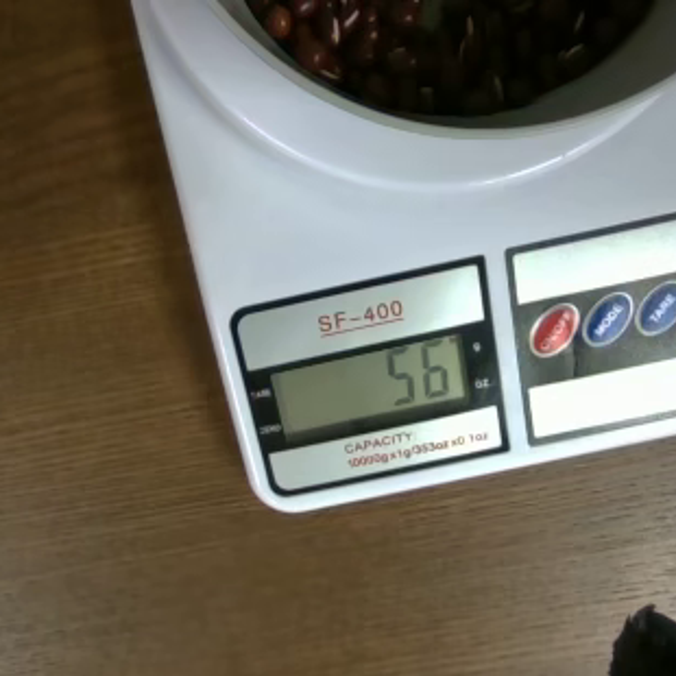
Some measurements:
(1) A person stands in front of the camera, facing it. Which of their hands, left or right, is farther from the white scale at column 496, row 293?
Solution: right
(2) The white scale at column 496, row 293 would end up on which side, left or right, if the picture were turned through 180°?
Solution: left
